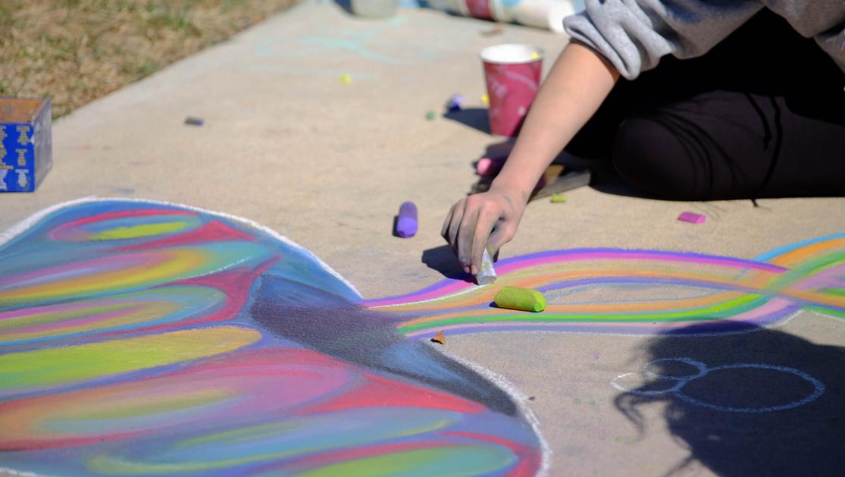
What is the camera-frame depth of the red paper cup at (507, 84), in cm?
314.8
